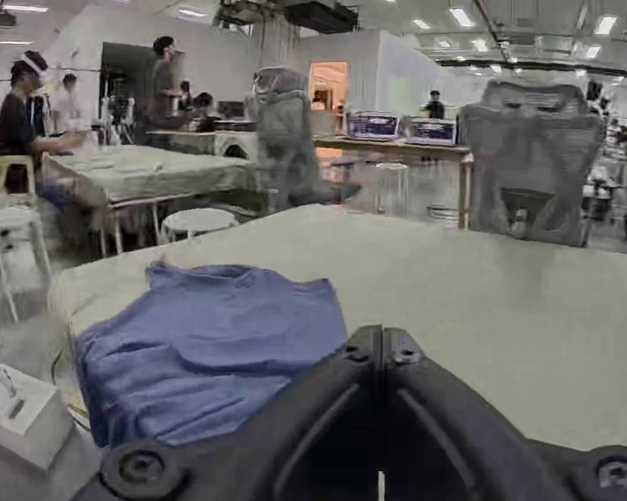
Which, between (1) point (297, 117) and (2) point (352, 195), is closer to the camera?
(1) point (297, 117)

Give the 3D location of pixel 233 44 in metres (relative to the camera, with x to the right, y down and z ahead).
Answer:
(-2.093, -4.621, 6.920)

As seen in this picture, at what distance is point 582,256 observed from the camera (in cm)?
88.6

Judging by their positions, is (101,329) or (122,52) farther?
(122,52)

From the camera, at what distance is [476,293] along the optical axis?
29.49 inches

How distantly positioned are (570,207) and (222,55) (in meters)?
7.770

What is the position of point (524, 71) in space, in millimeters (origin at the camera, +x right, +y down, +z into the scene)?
(4762, -4020, 6027)

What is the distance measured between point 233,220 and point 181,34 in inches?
265.81

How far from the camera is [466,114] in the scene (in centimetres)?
103.4

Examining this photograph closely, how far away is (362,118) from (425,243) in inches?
63.71

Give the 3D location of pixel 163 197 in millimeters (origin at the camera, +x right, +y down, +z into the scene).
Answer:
(-848, -257, 1825)

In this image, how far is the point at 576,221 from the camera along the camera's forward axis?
3.371ft

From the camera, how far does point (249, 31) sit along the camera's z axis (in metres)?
7.097

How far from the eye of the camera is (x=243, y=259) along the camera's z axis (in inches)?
38.17

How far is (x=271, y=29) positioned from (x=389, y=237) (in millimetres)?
7754

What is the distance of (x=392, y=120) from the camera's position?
224.7 centimetres

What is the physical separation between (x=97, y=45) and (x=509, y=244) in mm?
7110

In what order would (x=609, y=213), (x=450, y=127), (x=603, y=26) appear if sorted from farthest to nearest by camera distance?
1. (x=603, y=26)
2. (x=609, y=213)
3. (x=450, y=127)

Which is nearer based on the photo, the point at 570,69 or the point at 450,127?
the point at 450,127

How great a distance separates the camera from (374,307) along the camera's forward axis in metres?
0.722

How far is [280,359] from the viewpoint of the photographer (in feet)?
1.731

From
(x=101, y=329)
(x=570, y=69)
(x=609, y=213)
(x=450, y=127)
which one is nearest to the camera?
(x=101, y=329)

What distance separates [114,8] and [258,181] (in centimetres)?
601.3
